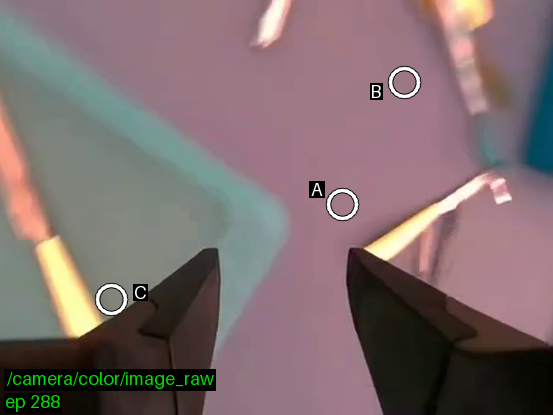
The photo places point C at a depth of 24.8 centimetres.
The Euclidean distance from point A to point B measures 12.5 centimetres.
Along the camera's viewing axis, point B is 34.1 centimetres out.
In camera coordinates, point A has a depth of 32.6 centimetres.
